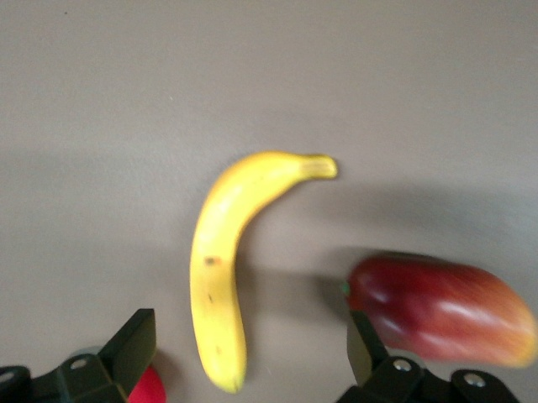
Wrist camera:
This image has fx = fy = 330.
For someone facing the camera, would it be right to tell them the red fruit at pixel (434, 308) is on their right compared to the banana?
No

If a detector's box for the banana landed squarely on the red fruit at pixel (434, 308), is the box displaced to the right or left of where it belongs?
Right

